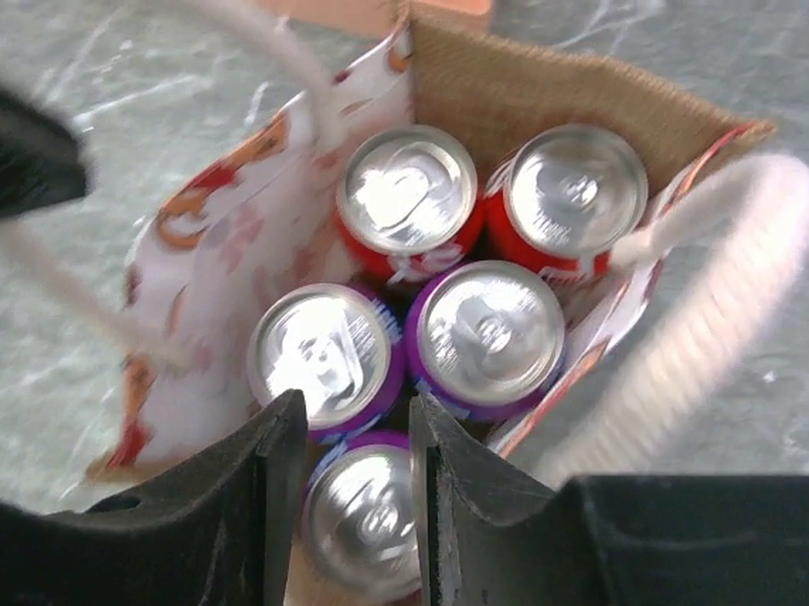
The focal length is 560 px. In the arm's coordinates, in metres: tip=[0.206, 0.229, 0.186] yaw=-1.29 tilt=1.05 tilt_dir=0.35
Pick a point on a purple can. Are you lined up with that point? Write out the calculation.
Purple can: at (361, 528)
Where the gripper would land, going straight down: (390, 408)
Offset right in the image ≈ -0.009 m
Offset up in the image ≈ -0.044 m
Image right, in the arm's axes = (cos(yaw), sin(yaw)) = (cos(-1.29), sin(-1.29)) = (0.277, -0.961)
Image up, in the arm's axes = (-sin(yaw), cos(yaw)) = (0.961, 0.277)
Move = offset right · image right + offset up · image up = -0.009 · (0.277, -0.961) + (-0.044) · (0.961, 0.277) = (-0.045, -0.004) m
Goal = tip + move = (0.206, 0.229) + (-0.045, -0.004) = (0.161, 0.225) m
Length of the move = √((-0.045)² + (-0.004)²) = 0.045 m
Lined up (within 0.02 m)? 0.045 ≥ 0.02, so no
